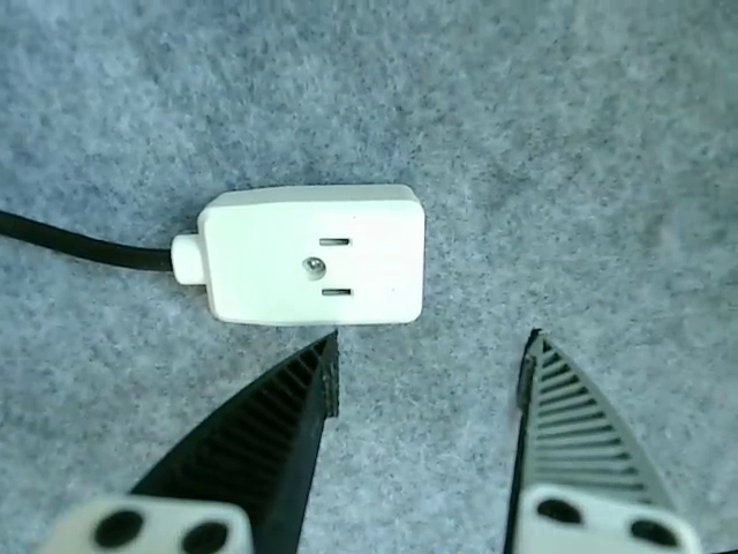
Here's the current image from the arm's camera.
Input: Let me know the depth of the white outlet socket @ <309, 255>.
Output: approx. 11.6 cm
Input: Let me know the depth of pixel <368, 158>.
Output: approx. 12.8 cm
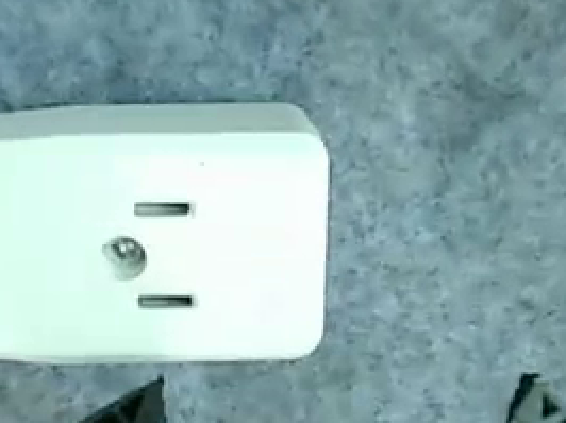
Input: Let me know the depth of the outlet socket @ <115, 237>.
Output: approx. 11.5 cm
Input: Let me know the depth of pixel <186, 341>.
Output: approx. 11.9 cm
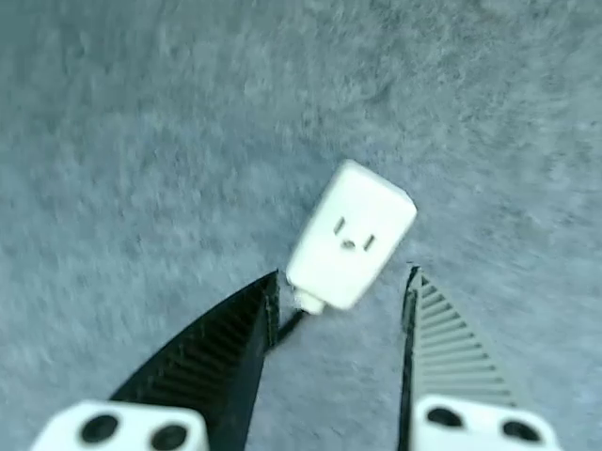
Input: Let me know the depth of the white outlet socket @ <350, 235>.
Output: approx. 14.9 cm
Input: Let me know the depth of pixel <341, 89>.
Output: approx. 15.4 cm
